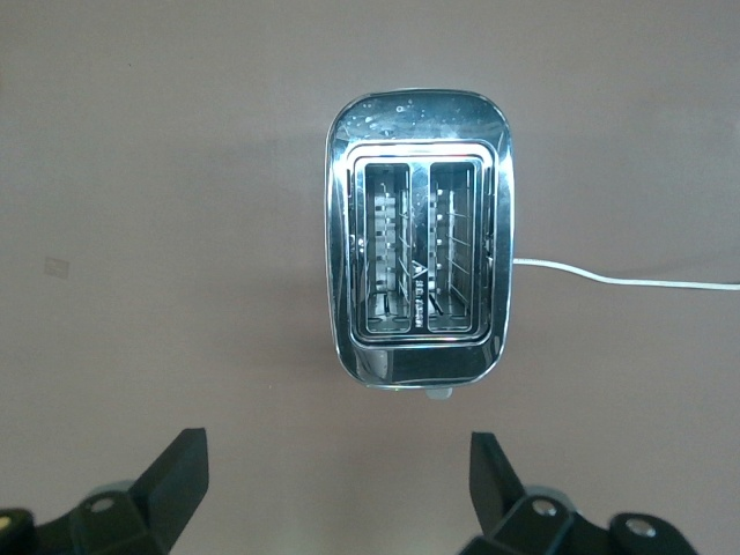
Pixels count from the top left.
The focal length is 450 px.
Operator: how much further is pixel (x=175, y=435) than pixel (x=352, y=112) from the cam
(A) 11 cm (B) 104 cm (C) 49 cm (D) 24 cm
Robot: D
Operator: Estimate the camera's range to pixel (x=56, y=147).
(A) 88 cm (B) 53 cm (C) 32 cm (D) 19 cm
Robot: B
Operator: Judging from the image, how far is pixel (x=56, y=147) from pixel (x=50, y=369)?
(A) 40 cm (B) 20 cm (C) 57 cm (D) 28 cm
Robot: D
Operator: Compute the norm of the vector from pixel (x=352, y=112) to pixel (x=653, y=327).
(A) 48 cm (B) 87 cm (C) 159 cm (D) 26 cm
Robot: A
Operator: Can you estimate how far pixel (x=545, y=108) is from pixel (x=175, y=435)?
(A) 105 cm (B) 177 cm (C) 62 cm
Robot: C
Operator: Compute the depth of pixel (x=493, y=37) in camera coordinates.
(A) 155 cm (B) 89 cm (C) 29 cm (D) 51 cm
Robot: D
